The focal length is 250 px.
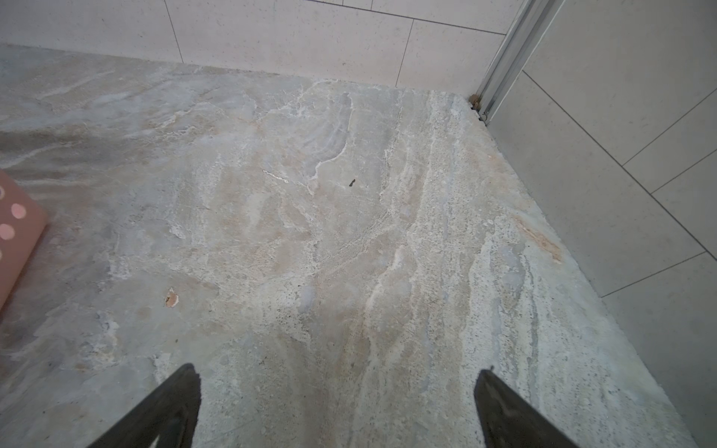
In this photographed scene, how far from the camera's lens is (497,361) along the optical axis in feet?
0.553

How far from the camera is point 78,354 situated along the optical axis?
13.7 centimetres

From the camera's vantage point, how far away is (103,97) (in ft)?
0.868

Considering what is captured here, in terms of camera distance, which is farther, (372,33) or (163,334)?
(372,33)

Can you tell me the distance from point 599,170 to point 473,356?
0.835 ft

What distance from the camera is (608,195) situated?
0.262 m

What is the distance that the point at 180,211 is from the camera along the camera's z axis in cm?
19.9

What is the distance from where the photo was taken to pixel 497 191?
0.894 feet

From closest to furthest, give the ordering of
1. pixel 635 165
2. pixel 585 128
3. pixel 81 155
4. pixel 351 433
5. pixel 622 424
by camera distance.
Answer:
pixel 351 433, pixel 622 424, pixel 81 155, pixel 635 165, pixel 585 128

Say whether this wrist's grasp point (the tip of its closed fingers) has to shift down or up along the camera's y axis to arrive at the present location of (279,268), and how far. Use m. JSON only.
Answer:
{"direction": "up", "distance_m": 0.026}

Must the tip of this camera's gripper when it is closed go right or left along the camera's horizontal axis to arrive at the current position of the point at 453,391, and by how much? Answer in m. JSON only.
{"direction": "right", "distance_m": 0.065}

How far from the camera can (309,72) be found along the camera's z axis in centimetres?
36.2

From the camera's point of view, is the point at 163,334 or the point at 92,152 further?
the point at 92,152

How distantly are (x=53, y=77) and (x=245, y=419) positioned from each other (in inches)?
15.28

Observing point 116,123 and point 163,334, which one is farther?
point 116,123

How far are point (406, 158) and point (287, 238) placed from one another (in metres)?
0.160

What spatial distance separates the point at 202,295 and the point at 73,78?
11.99 inches

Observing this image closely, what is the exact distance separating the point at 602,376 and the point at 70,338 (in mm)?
337

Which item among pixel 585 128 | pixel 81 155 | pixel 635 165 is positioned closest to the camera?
pixel 81 155

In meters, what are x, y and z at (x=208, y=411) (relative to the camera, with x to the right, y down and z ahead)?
(-0.073, 0.087, 0.131)

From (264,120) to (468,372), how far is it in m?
0.290

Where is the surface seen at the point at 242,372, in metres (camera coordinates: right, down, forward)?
(-0.061, 0.074, 0.144)

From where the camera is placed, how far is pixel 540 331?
186 mm

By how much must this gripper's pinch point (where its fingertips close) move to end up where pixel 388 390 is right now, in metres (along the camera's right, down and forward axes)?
(0.024, 0.037, 0.055)

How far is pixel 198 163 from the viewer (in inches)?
9.04

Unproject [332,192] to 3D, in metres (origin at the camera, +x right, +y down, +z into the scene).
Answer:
(-0.016, -0.035, 0.234)

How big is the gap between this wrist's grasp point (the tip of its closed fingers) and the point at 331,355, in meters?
0.065
